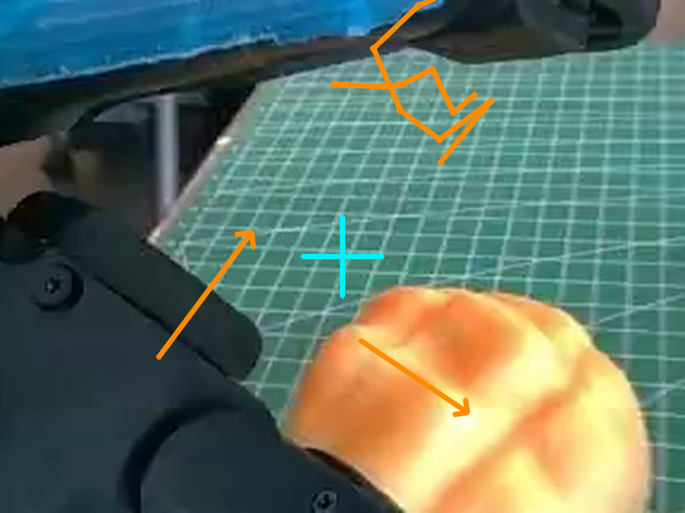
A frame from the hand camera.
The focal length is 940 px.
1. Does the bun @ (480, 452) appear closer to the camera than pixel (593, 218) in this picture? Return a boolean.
True
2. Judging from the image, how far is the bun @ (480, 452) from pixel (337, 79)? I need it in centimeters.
23.9 cm
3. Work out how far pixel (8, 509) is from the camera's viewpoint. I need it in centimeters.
8.3 cm
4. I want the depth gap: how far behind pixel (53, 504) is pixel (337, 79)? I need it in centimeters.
30.2 cm
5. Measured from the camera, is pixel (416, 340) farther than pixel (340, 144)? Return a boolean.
False
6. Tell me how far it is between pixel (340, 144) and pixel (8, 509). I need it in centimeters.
27.2 cm
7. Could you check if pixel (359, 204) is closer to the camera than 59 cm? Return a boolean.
True
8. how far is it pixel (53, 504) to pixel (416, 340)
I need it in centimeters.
11.6 cm
